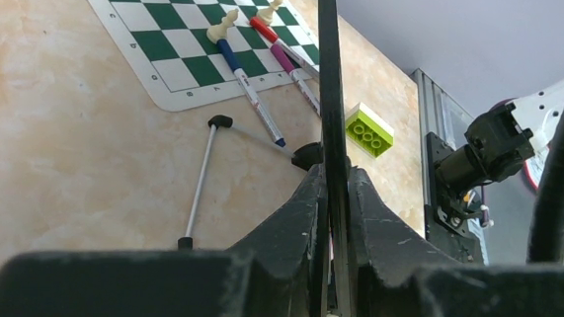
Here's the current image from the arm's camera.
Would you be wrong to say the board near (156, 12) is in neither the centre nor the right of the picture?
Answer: no
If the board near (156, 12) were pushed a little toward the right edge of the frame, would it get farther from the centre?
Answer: no
